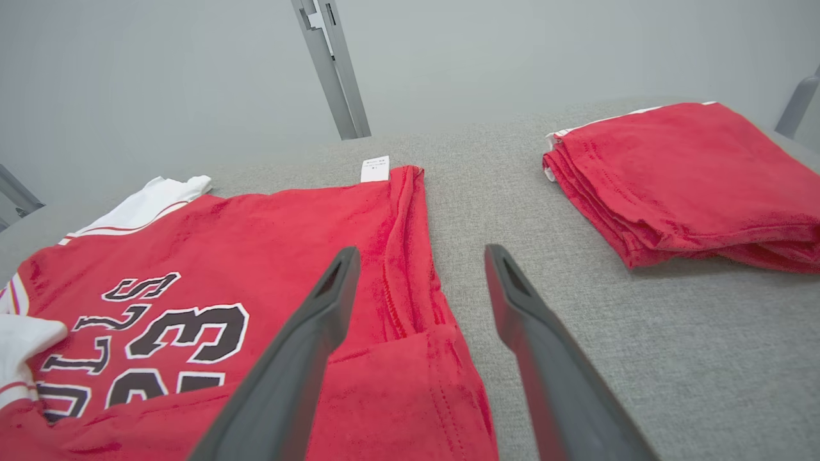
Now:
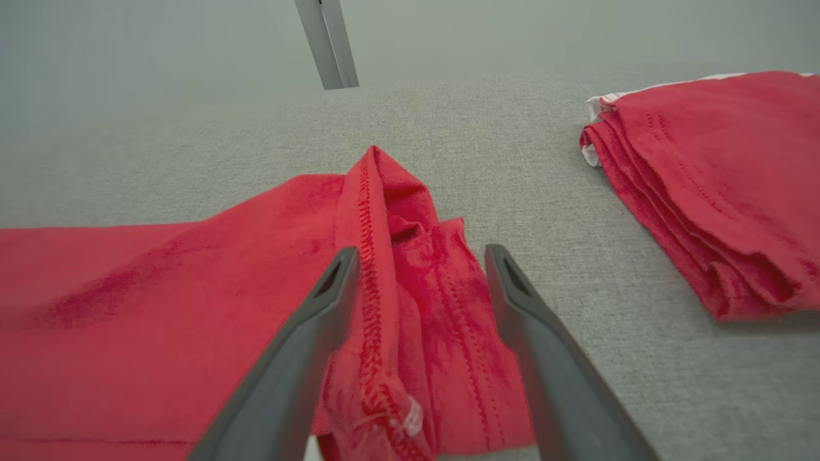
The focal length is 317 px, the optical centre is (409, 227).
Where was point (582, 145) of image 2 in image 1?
[544, 167]
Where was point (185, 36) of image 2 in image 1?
[224, 102]
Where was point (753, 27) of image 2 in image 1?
[707, 59]
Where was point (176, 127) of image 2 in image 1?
[235, 175]
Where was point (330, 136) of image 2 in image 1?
[360, 174]
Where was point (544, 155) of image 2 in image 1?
[518, 177]
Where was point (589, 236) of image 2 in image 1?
[548, 227]
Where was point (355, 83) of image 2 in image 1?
[368, 134]
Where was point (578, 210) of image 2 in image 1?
[541, 211]
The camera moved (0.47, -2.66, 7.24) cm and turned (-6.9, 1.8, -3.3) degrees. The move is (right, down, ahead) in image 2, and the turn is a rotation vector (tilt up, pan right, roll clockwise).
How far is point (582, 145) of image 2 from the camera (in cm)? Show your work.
Match in image 1: (544, 167)
Lens distortion: small
Corrected for the turn = (544, 167) rotated by (6.9, -1.8, 3.3) degrees = (540, 135)
Disparity in x = 540 - 582 = -42 px
Pixels from centre = 540 - 409 = 131 px
Depth = (focal length * move right - pixels from centre * move ahead) / disparity = (317 * 0.47 - 131 * 7.24) / (-42) = (148.99 - 948.44) / (-42) = -799.45 / (-42) = 19.0 cm
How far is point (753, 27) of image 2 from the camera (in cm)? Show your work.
Match in image 1: (707, 59)
Lens distortion: too large to triangulate
Depth: about 49.5 cm
